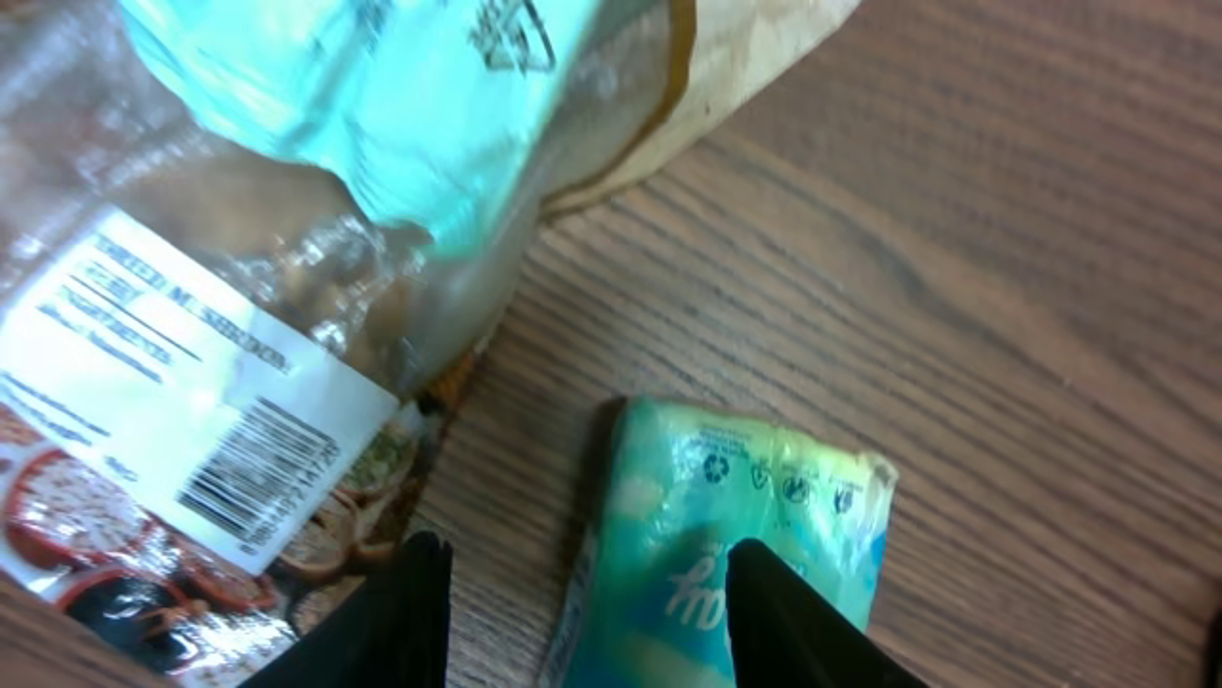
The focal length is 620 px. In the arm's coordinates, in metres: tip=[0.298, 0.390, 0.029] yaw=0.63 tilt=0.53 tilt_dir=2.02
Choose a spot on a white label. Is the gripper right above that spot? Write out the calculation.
White label: at (180, 390)
Spot straight below the gripper: (593, 538)
Error right in the image ≈ -0.064 m
Error up in the image ≈ 0.027 m
Image right, in the arm's axes = (cos(yaw), sin(yaw)) = (cos(0.63), sin(0.63)) = (0.808, 0.589)
Image up, in the arm's axes = (-sin(yaw), cos(yaw)) = (-0.589, 0.808)
Move = error right × image right + error up × image up = -0.064 × (0.808, 0.589) + 0.027 × (-0.589, 0.808) = (-0.068, -0.016) m
Target = tip + move = (0.298, 0.390) + (-0.068, -0.016) = (0.230, 0.374) m
Length of the move = √((-0.068)² + (-0.016)²) = 0.070 m
Lined up (within 0.02 m)? 0.070 ≥ 0.02, so no
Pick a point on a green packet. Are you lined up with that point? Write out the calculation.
Green packet: at (722, 478)
Spot straight below the gripper: (593, 538)
Error right in the image ≈ 0.023 m
Error up in the image ≈ 0.011 m
Image right, in the arm's axes = (cos(yaw), sin(yaw)) = (cos(0.63), sin(0.63)) = (0.808, 0.589)
Image up, in the arm's axes = (-sin(yaw), cos(yaw)) = (-0.589, 0.808)
Move = error right × image right + error up × image up = 0.023 × (0.808, 0.589) + 0.011 × (-0.589, 0.808) = (0.012, 0.022) m
Target = tip + move = (0.298, 0.390) + (0.012, 0.022) = (0.310, 0.412) m
Length of the move = √(0.012² + 0.022²) = 0.025 m
Lined up (within 0.02 m)? 0.025 ≥ 0.02, so no
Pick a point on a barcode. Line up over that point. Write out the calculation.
Barcode: at (249, 488)
Spot straight below the gripper: (593, 538)
Error right in the image ≈ -0.056 m
Error up in the image ≈ 0.011 m
Image right, in the arm's axes = (cos(yaw), sin(yaw)) = (cos(0.63), sin(0.63)) = (0.808, 0.589)
Image up, in the arm's axes = (-sin(yaw), cos(yaw)) = (-0.589, 0.808)
Move = error right × image right + error up × image up = -0.056 × (0.808, 0.589) + 0.011 × (-0.589, 0.808) = (-0.052, -0.024) m
Target = tip + move = (0.298, 0.390) + (-0.052, -0.024) = (0.246, 0.366) m
Length of the move = √((-0.052)² + (-0.024)²) = 0.057 m
Lined up before moving (within 0.02 m)? 0.057 ≥ 0.02, so no
